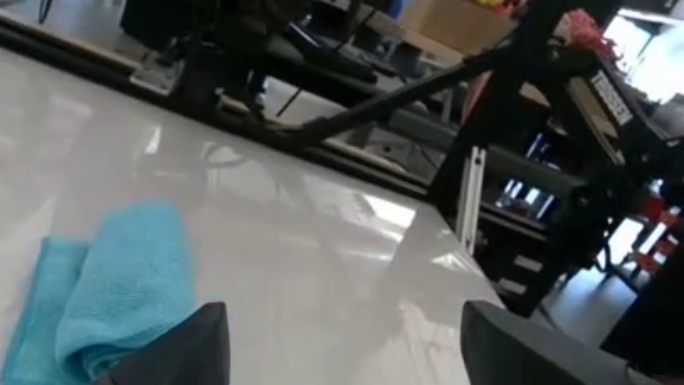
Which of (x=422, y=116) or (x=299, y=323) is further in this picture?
(x=422, y=116)

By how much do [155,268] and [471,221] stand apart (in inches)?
18.42

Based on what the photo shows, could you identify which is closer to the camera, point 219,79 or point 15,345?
point 15,345

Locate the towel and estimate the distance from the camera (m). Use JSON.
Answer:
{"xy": [103, 296], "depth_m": 0.265}

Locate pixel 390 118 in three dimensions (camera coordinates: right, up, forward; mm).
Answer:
(67, 104, 800)

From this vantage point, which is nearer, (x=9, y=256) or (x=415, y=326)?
(x=9, y=256)

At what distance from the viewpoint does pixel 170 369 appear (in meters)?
0.071

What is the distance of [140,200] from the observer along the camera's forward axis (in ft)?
1.487

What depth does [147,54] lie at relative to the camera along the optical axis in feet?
2.342

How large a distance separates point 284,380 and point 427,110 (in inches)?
21.35

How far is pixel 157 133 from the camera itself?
1.972 ft

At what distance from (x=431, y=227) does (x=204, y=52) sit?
1.180 ft

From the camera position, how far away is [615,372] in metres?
0.077

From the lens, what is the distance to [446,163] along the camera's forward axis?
759 millimetres

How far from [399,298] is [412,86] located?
1.052 feet

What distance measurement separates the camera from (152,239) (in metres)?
0.323

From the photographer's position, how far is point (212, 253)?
1.410ft

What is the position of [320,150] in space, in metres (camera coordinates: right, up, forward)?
(-0.031, 0.056, 0.748)
